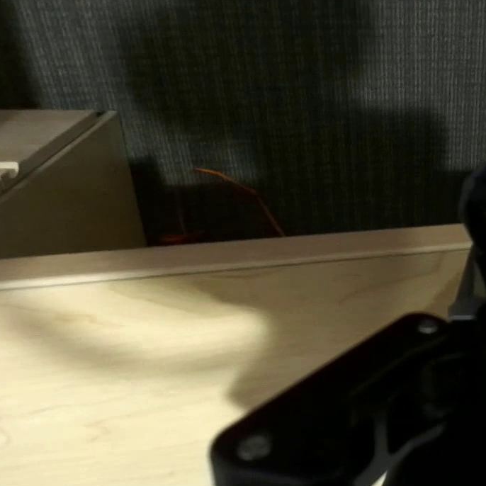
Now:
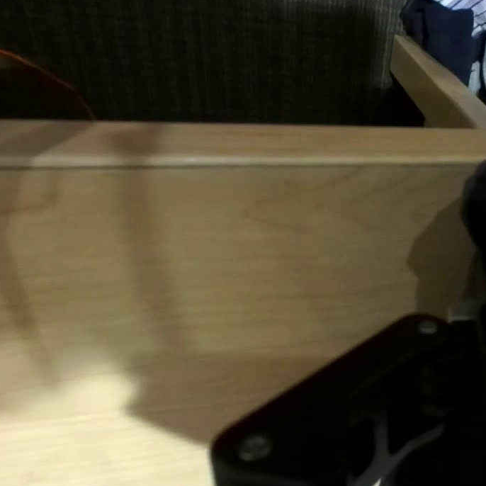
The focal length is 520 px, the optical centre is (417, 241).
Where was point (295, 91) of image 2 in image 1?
[424, 178]
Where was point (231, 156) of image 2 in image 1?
out of view
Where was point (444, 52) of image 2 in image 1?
out of view
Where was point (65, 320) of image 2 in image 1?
hidden
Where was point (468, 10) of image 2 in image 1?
out of view
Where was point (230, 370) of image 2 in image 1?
out of view
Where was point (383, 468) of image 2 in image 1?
on the gripper
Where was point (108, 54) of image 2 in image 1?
[281, 165]
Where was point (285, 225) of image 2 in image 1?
out of view
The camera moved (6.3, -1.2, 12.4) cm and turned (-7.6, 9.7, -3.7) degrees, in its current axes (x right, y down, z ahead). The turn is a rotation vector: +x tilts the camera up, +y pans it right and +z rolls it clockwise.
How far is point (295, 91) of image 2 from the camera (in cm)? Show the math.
Match in image 1: (424, 178)
Lens distortion: small
Corrected for the turn = (424, 178) rotated by (7.6, -9.7, 3.7) degrees = (341, 103)
Shift in x = 341 - 295 = 46 px
Pixels from centre = 341 - 417 = -76 px
Depth = (focal length * move right - pixels from centre * move ahead) / shift = (520 * 6.3 - (-76) * 12.4) / 46 = (3276 - (-942.4)) / 46 = 4218.4 / 46 = 91.7 cm
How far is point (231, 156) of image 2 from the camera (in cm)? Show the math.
Match in image 1: out of view, so can't triangulate
Estimated depth ≈ 15.2 cm
